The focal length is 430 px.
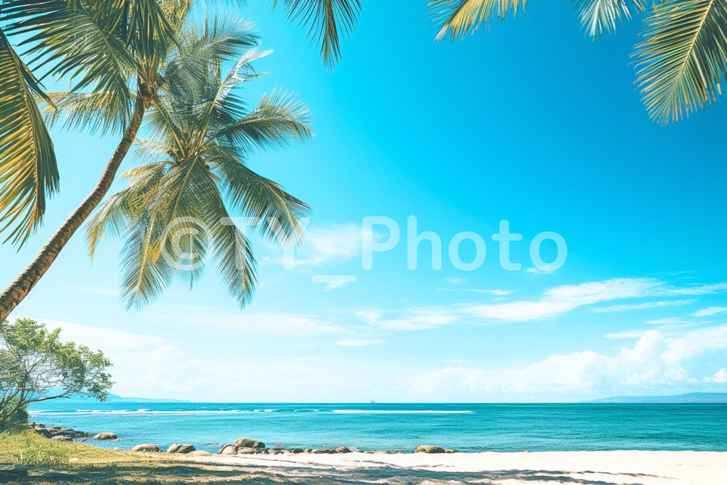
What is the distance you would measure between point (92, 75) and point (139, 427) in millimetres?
38908

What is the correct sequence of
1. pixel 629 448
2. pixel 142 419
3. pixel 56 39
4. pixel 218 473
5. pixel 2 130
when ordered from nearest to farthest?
pixel 2 130, pixel 56 39, pixel 218 473, pixel 629 448, pixel 142 419

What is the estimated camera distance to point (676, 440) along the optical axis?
2566 cm

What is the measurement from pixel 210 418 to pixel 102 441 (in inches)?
1079

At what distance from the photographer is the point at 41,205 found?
11.5 feet

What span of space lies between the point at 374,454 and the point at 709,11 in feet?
50.6

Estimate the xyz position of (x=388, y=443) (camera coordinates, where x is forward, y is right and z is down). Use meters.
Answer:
(23.91, 1.40, 11.18)

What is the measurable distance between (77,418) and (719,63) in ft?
212

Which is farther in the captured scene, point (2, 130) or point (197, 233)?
point (197, 233)

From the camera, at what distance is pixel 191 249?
10188mm

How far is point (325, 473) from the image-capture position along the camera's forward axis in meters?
9.09

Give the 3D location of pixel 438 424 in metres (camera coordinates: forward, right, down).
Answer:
(38.47, 6.70, 16.31)

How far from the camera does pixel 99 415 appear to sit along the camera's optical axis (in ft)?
186

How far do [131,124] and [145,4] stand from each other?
329 centimetres

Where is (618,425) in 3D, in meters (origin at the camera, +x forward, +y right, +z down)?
(35.03, 20.83, 14.95)

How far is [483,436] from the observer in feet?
87.6

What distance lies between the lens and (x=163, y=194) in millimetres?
8398

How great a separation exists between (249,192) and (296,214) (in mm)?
1245

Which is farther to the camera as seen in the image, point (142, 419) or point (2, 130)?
point (142, 419)

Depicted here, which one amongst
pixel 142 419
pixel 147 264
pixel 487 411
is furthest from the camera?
pixel 487 411

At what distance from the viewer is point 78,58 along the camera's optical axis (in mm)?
3986

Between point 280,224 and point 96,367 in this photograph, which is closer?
point 280,224

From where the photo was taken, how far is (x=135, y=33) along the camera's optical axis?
4.07 meters
